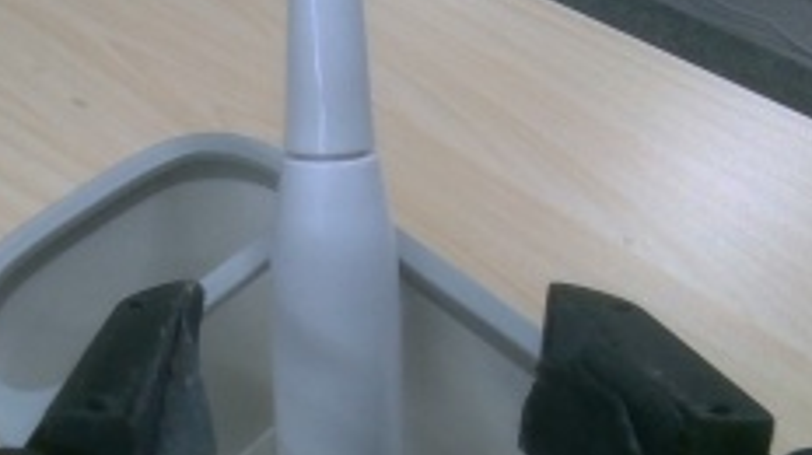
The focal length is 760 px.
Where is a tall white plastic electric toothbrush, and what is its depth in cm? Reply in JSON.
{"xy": [334, 260], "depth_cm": 12.7}
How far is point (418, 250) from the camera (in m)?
0.142
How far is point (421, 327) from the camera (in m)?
0.148
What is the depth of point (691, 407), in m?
0.071
